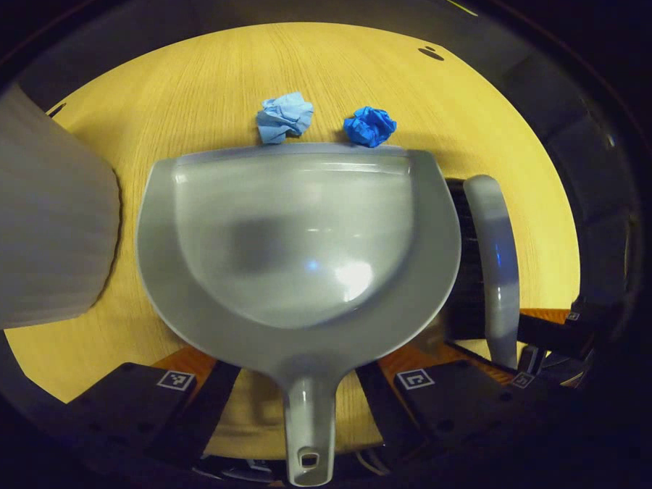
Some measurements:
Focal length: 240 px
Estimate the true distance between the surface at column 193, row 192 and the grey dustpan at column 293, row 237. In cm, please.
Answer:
7 cm
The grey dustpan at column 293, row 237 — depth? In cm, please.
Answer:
14 cm
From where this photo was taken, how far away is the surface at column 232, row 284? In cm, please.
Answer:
13 cm
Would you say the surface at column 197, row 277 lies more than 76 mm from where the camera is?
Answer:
yes
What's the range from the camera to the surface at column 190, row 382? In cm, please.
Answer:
6 cm
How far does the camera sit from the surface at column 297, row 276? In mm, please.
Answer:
135 mm
